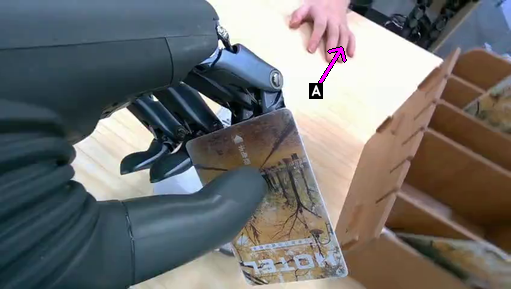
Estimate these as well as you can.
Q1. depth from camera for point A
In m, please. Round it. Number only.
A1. 0.38

